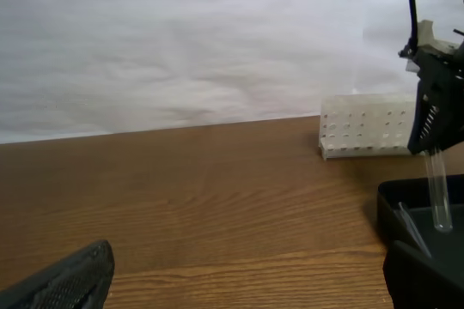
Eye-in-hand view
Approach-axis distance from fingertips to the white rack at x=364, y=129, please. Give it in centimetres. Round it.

Around 38 cm

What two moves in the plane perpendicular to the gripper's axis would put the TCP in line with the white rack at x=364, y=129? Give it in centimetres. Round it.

Right: 17 cm, down: 9 cm

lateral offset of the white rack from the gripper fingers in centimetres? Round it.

Right: 17 cm

